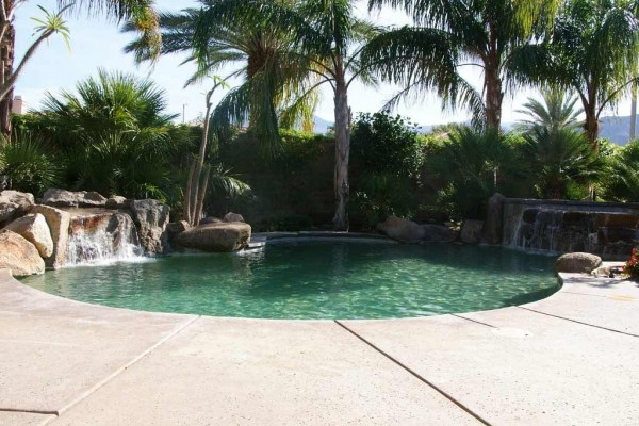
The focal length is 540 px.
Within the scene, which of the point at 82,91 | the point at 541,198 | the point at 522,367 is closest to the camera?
the point at 522,367

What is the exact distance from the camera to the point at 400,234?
1511cm

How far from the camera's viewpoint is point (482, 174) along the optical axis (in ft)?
53.0

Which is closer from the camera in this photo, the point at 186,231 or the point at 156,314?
the point at 156,314

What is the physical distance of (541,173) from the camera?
16.3 meters

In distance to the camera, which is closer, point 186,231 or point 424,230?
point 186,231

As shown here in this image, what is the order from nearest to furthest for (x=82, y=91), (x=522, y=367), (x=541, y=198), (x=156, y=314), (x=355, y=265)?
(x=522, y=367) → (x=156, y=314) → (x=355, y=265) → (x=82, y=91) → (x=541, y=198)

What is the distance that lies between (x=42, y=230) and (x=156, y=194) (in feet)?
15.2

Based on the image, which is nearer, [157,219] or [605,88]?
[157,219]

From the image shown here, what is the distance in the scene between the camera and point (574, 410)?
288 cm

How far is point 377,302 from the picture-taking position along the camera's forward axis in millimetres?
6855

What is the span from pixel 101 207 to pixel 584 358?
33.6 ft

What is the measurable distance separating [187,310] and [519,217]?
1068 centimetres

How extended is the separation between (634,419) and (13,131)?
15.9 m

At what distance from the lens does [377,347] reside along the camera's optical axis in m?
3.91

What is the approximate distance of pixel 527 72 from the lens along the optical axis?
16.7 meters

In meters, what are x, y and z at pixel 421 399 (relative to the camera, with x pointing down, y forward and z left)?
(1.03, 2.99, -0.56)

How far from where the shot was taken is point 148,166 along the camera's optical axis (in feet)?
44.3

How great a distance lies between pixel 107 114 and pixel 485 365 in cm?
1243

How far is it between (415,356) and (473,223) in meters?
12.2

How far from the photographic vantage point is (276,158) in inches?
706

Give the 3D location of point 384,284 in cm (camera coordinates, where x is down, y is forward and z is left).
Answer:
(110, 823, -100)

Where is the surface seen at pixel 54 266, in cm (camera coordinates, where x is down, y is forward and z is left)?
(90, 902, 442)
